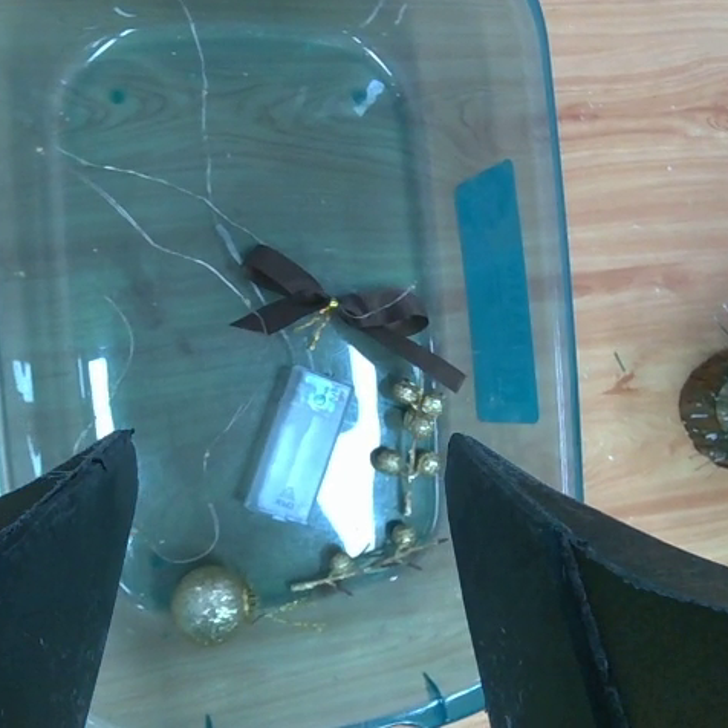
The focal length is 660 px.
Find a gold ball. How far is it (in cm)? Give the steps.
Pixel: (213, 601)
Edge pixels: (182, 632), (237, 577)
Apparent size = √((237 − 182)² + (632 − 577)²) = 78 px
Physical size ≈ 3.5 cm
Depth = focal length × physical size ÷ apparent size = 660 × 3.5 ÷ 78 = 29.6 cm
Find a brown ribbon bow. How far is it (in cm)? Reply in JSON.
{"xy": [384, 314], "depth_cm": 34.7}
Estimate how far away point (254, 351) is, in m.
0.347
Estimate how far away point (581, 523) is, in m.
0.094
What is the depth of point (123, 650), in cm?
33.2
